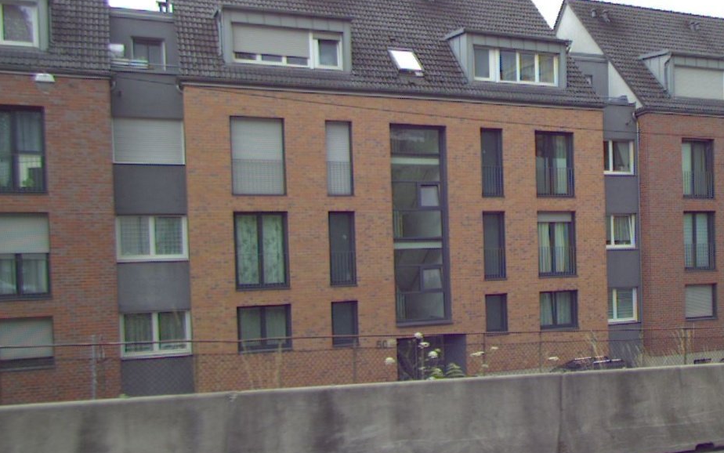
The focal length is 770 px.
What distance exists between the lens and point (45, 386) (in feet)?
73.7

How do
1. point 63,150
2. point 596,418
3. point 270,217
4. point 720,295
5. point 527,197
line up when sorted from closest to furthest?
point 596,418 → point 63,150 → point 270,217 → point 527,197 → point 720,295

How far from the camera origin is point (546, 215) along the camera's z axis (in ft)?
90.0

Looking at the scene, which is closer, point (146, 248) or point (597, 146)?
point (146, 248)

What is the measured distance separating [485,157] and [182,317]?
1112 centimetres

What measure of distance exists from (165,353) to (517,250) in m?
11.9

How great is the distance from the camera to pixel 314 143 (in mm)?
24790

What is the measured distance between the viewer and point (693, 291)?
29.0m

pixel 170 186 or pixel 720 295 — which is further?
pixel 720 295

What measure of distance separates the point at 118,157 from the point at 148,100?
6.01 ft

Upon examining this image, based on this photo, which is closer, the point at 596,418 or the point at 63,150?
the point at 596,418

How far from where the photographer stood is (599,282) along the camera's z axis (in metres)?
27.5

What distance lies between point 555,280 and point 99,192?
49.6 feet

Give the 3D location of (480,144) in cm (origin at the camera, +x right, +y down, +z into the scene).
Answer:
(418, -275, 2684)

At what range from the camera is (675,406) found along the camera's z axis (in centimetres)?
733

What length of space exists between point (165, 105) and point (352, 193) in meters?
6.03

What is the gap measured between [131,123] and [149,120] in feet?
1.67

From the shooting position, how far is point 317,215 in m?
24.7

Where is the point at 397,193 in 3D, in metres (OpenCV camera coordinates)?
(1.43, -1.17, 29.42)

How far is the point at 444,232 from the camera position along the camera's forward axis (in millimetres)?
26309

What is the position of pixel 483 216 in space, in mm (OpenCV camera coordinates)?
(4294, -342, 26774)

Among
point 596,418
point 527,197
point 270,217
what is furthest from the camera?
point 527,197

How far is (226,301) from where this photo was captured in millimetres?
23888
